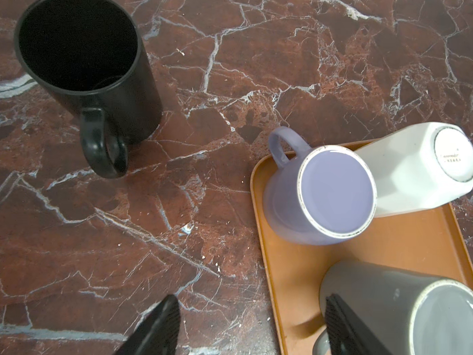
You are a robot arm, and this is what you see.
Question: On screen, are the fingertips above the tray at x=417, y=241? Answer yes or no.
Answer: No.

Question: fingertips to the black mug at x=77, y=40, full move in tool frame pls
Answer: You'd move 0.150 meters to the left, 0.100 meters up and 0.168 meters forward.

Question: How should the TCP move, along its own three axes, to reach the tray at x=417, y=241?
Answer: In the gripper frame, the offset from the fingertips to the tray at x=417, y=241 is 0.217 meters to the right, 0.114 meters down and 0.166 meters forward.

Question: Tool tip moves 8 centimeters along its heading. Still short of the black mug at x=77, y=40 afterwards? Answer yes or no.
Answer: yes

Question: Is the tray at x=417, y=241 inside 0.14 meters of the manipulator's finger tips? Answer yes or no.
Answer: no

